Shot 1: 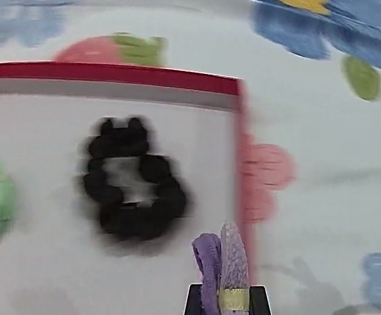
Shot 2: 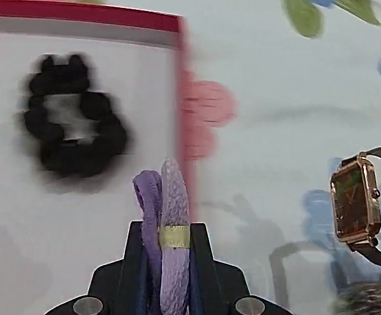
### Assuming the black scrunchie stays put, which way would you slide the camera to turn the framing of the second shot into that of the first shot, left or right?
left

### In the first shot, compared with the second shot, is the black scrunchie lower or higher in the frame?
lower

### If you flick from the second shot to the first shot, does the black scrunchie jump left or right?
right

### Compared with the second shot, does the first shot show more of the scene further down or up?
up

